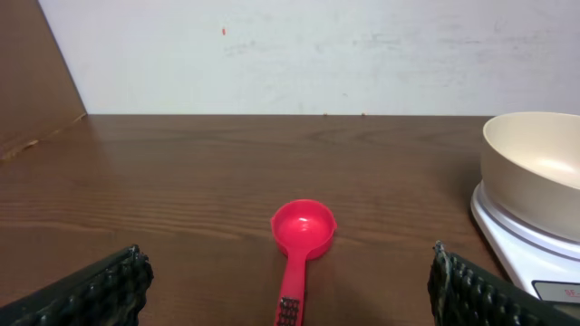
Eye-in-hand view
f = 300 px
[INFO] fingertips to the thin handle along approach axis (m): 0.098
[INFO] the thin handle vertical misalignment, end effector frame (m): down 0.137
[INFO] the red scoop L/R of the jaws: right
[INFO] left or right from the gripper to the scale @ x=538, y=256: right
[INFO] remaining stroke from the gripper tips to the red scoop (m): 0.187
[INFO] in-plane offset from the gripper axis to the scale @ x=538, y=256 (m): right 0.222 / down 0.119
